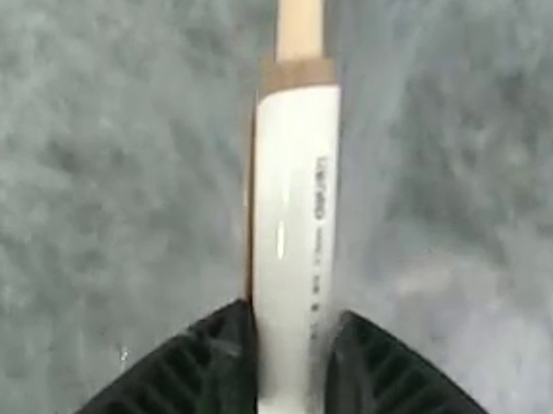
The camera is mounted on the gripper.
Input: Which object, the surface at column 226, row 378 or the surface at column 116, row 220, has more distance to the camera?
Output: Looks like the surface at column 116, row 220.
Input: From the camera's point of view, is the surface at column 112, row 108 or the surface at column 368, row 366 farther away?
Output: It would be the surface at column 112, row 108.
Input: The surface at column 106, row 255: more than 39 cm from the lens or not? (Y/N)
Output: N
Input: What's the distance from my viewpoint to the surface at column 546, row 232? I need it in cm.
Output: Close to 15.8 cm.
Input: Is the surface at column 268, row 33 nearer than 30 cm to the camera or not? (Y/N)
Output: Y
Input: Kindly provide the distance between the surface at column 112, row 108 and the surface at column 116, row 220. I need it in cm.
Output: roughly 2.2 cm
